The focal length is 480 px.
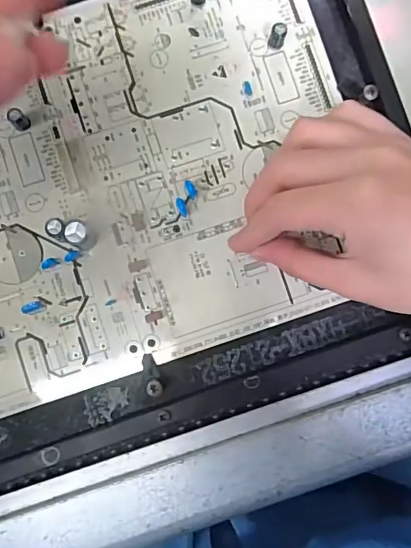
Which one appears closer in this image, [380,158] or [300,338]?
[380,158]

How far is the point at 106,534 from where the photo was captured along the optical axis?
23.1cm

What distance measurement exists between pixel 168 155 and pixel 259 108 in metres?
0.056

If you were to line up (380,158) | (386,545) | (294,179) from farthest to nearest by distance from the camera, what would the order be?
(386,545), (294,179), (380,158)

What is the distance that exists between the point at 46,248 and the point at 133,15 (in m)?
0.135

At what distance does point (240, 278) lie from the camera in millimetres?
254

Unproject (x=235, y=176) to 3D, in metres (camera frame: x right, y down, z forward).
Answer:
(0.016, -0.052, 0.259)

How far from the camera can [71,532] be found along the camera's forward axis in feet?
0.759

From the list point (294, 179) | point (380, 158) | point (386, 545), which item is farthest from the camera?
point (386, 545)

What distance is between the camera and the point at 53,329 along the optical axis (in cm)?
24.9

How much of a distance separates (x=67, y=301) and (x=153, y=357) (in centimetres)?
5.3

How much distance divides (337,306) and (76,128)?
169 millimetres

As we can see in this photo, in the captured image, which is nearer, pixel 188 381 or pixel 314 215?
pixel 314 215

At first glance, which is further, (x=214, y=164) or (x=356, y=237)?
(x=214, y=164)

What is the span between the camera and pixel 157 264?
0.830ft

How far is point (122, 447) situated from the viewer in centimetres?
25.1

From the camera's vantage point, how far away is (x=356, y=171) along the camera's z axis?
0.626 ft

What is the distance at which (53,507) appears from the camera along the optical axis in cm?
23.3

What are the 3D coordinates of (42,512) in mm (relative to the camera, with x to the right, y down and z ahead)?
(-80, 117, 233)

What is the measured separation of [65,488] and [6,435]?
41 mm

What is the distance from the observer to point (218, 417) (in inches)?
9.94

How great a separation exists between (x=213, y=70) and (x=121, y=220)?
0.096 meters

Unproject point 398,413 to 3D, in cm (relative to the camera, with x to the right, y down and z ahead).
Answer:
(9.6, 7.0, 24.0)
